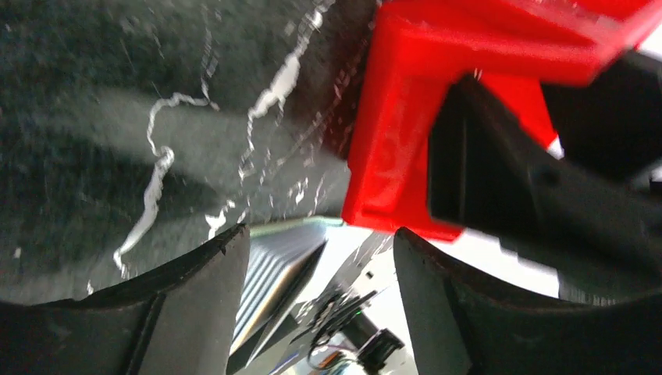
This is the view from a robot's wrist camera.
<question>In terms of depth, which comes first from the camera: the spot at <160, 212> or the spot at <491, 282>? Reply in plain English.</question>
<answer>In the depth comparison of the spot at <160, 212> and the spot at <491, 282>, the closer one is the spot at <491, 282>.</answer>
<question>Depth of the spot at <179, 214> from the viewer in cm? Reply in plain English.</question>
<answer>The camera is separated from the spot at <179, 214> by 13.8 cm.</answer>
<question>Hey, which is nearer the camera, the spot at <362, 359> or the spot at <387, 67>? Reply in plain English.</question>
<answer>Checking the spot at <362, 359> against the spot at <387, 67>, the one with less depth is the spot at <387, 67>.</answer>
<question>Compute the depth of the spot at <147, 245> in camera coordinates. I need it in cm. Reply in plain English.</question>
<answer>The camera depth at the spot at <147, 245> is 13.7 cm.</answer>
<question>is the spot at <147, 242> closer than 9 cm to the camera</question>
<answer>no</answer>
